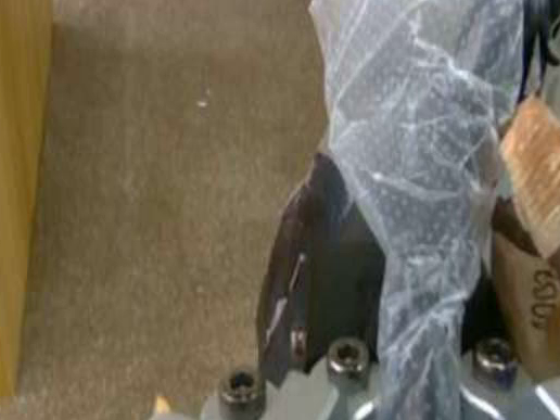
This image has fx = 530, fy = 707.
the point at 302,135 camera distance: 68 centimeters
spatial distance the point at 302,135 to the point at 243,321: 24 centimeters
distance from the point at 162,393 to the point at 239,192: 20 centimeters
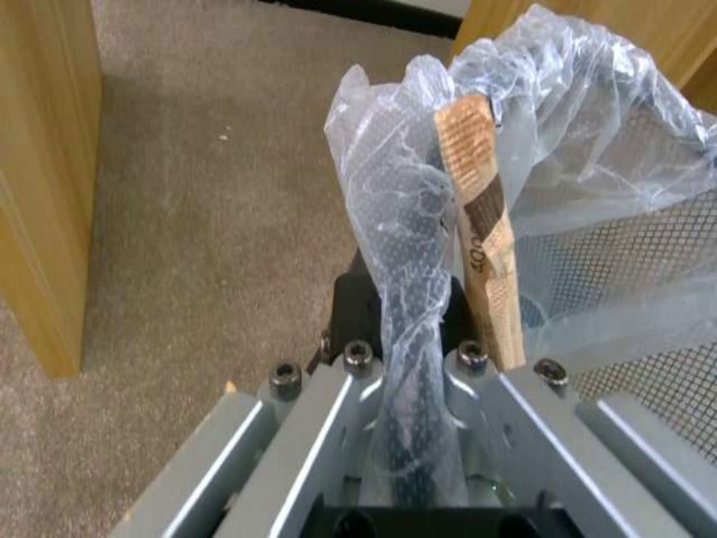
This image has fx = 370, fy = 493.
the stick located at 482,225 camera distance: 10 centimeters
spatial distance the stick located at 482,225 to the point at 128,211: 50 centimeters
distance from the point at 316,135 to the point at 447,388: 61 centimeters
